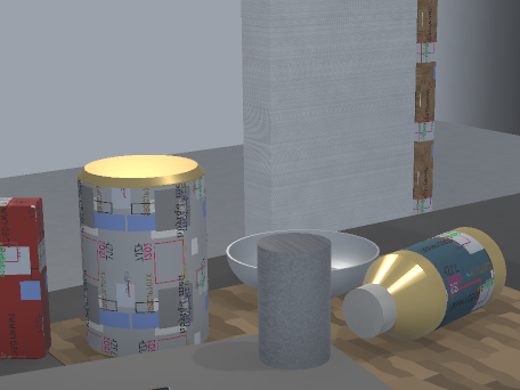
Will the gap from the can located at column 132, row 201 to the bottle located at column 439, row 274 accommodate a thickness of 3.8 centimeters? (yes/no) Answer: Yes.
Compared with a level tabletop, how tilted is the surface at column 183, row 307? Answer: Approx. 90°.
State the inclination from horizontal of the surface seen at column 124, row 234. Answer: Approx. 90°.
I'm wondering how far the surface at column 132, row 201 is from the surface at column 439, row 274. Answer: Approx. 18.8 centimeters.
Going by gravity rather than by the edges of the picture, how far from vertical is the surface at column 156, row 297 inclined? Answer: Approx. 0°.
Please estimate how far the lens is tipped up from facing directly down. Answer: Approx. 77°.
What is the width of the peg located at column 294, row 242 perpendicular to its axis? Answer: Approx. 4.0 centimeters.
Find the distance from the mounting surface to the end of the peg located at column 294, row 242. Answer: Approx. 6.6 centimeters.
